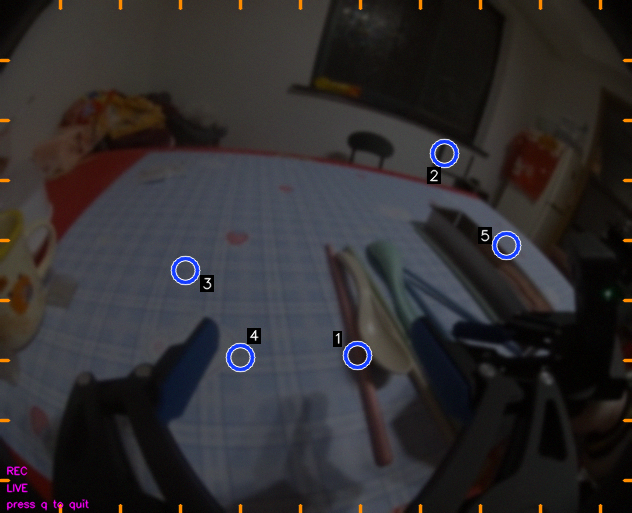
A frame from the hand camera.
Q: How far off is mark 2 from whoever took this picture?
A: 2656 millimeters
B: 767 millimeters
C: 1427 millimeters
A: C: 1427 millimeters
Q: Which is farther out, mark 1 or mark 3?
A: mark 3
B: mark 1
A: A: mark 3
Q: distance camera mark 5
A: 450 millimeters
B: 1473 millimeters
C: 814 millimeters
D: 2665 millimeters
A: A: 450 millimeters
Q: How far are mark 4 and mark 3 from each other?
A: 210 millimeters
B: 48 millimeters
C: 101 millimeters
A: C: 101 millimeters
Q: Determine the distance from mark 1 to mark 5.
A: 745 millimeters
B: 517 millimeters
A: B: 517 millimeters
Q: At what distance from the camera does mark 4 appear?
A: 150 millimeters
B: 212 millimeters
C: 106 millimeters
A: A: 150 millimeters
